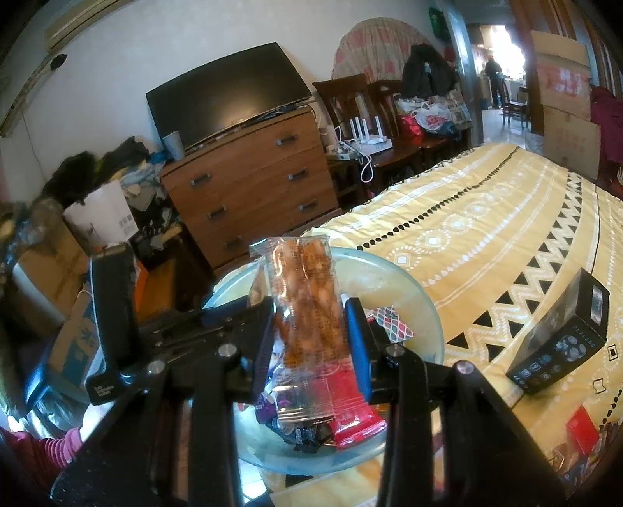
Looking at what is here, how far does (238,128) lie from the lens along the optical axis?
41.61 inches

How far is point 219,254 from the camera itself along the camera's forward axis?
1189 mm

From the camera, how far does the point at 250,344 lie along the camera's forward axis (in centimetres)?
8.3

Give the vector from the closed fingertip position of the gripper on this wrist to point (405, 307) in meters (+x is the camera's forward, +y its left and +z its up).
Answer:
(0.193, -0.143, -0.050)

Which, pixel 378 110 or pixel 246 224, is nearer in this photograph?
pixel 246 224

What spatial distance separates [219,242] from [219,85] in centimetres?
87.4

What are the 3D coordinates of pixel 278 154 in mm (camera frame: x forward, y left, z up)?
(1079, 139, 447)

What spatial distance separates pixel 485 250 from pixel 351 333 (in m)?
0.52

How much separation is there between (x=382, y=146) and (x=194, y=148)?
1092 millimetres

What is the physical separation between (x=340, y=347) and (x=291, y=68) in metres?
1.50

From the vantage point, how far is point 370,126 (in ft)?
4.51

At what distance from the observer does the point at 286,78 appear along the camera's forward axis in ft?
3.67

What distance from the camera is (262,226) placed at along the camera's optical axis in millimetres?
1222

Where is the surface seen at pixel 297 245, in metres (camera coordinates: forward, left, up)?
(0.128, 0.005, 0.001)

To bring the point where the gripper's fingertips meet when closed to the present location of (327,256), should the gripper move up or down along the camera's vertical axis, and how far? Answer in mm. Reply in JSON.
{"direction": "up", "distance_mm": 32}

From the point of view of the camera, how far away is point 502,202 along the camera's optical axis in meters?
0.53

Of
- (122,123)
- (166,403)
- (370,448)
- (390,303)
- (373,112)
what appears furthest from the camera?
(373,112)

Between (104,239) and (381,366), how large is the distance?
99.8 centimetres

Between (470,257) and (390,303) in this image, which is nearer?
(390,303)

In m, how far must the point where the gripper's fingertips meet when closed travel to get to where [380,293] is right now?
0.27

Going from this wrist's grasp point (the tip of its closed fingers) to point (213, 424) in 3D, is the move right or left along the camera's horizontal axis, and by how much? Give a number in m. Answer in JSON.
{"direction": "left", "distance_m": 0.025}

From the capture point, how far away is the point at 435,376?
0.07m

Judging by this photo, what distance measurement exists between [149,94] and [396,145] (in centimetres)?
160.5

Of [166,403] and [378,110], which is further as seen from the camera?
[378,110]

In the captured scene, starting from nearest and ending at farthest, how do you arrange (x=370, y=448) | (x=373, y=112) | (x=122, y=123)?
(x=370, y=448), (x=122, y=123), (x=373, y=112)

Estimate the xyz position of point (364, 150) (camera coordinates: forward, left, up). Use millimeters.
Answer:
(1311, -337, 575)

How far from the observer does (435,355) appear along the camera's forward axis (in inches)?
9.10
